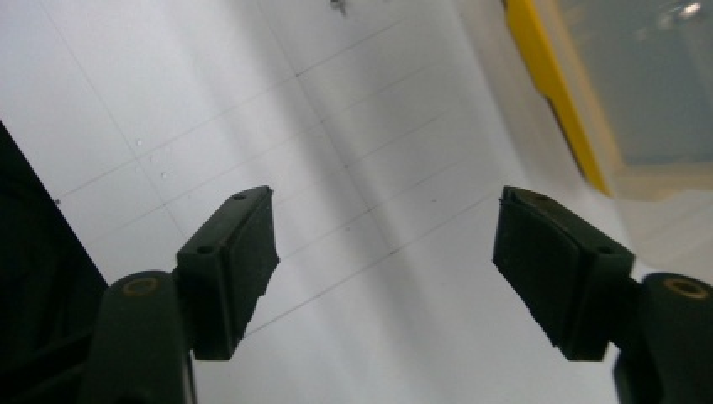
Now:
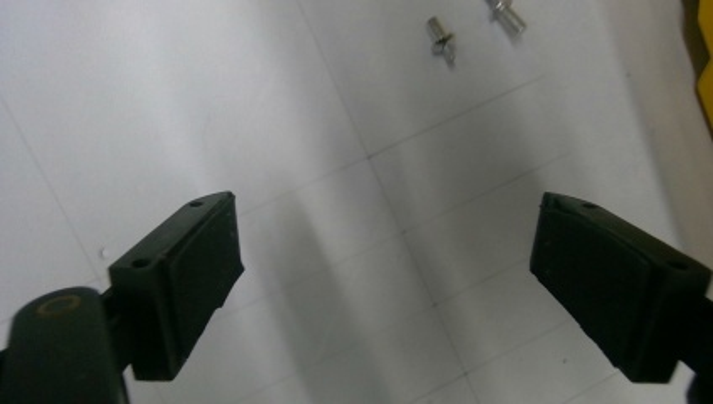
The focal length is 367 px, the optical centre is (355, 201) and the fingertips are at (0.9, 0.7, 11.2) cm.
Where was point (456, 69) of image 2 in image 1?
[348, 17]
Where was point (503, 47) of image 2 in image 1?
[378, 3]
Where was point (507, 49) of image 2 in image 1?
[379, 4]
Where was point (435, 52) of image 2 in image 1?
[332, 6]
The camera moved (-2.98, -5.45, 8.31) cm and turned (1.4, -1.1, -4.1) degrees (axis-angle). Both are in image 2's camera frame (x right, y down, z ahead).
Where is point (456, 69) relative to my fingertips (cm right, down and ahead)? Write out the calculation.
In image 1: (348, 17)
Lens distortion: small
Without the rotation = (348, 17) rotated by (-1.4, 1.1, 4.1) degrees = (368, 28)
Disparity in x = 368 − 456 = -88 px
Pixels from centre = 368 − 355 = 13 px
Depth = (focal length × move right − pixels from centre × move ahead) / disparity = (367 × (-2.98) − 13 × 8.31) / (-88) = (-1093.66 − 108.03) / (-88) = -1201.69 / (-88) = 13.7 cm
Right of the camera = (x − centre x) × depth / focal length = (456 − 355) × 13.7 / 367 = 3.8 cm
Down from the camera = (y − centre y) × depth / focal length = (69 − 201) × 13.7 / 367 = -4.9 cm
Offset = (right, down, depth) − fingertips = (3.8, -4.9, 13.7) − (0.9, 0.7, 11.2) = (2.9, -5.6, 2.5) cm
Between the fingers? no
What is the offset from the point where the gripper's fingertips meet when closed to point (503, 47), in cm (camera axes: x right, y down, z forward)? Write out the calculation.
In image 1: (378, 3)
Lens distortion: small
Without the rotation = (378, 3) rotated by (-1.4, 1.1, 4.1) degrees = (398, 16)
Disparity in x = 398 − 503 = -105 px
Pixels from centre = 398 − 355 = 43 px
Depth = (focal length × move right − pixels from centre × move ahead) / disparity = (367 × (-2.98) − 43 × 8.31) / (-105) = (-1093.66 − 357.33) / (-105) = -1450.99 / (-105) = 13.8 cm
Right of the camera = (x − centre x) × depth / focal length = (503 − 355) × 13.8 / 367 = 5.6 cm
Down from the camera = (y − centre y) × depth / focal length = (47 − 201) × 13.8 / 367 = -5.8 cm
Offset = (right, down, depth) − fingertips = (5.6, -5.8, 13.8) − (0.9, 0.7, 11.2) = (4.7, -6.5, 2.6) cm
Between the fingers? no
